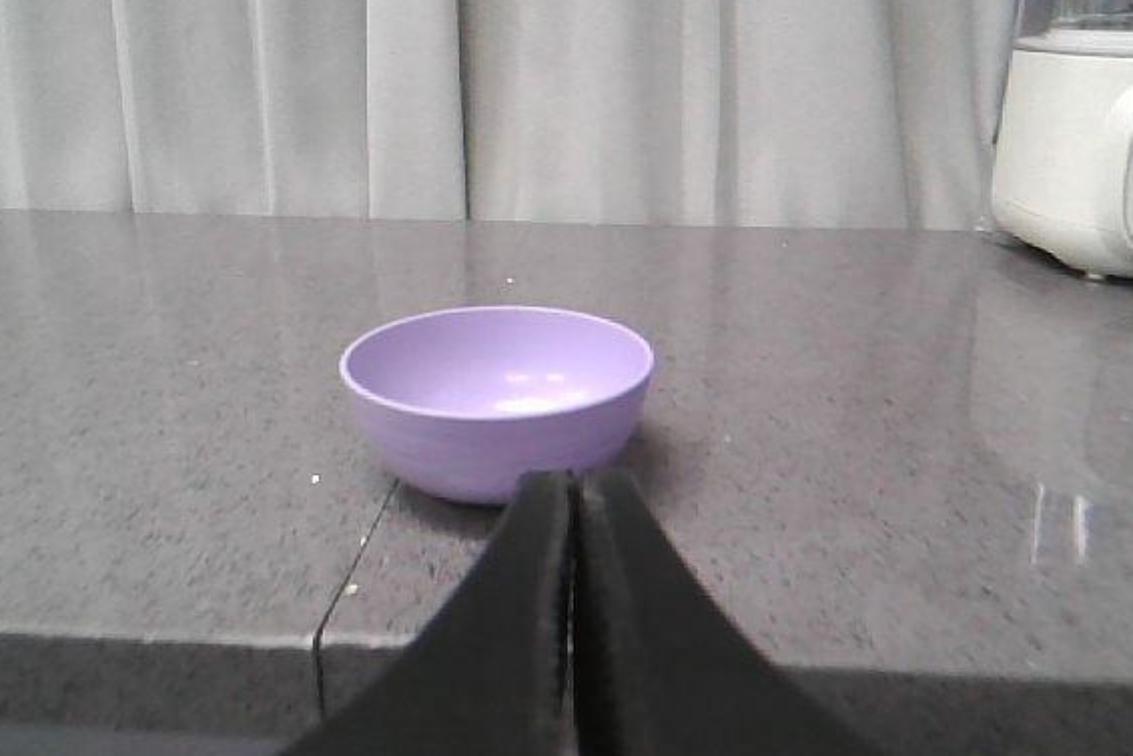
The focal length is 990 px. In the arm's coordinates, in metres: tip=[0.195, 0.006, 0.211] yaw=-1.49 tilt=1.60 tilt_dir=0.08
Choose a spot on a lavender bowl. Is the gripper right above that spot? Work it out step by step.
Lavender bowl: at (474, 398)
Where the gripper would land: below the picture
Error right in the picture ≈ -0.039 m
Error up in the picture ≈ 0.329 m
Picture right, in the arm's axes = (cos(yaw), sin(yaw)) = (cos(-1.49), sin(-1.49)) = (0.081, -0.997)
Picture up, in the arm's axes = (-sin(yaw), cos(yaw)) = (0.997, 0.081)
Move = error right × picture right + error up × picture up = -0.039 × (0.081, -0.997) + 0.329 × (0.997, 0.081) = (0.325, 0.066) m
New position = tip + move = (0.195, 0.006) + (0.325, 0.066) = (0.520, 0.072) m
Length of the move = √(0.325² + 0.066²) = 0.332 m
Lined up (within 0.02 m)? 0.332 ≥ 0.02, so no
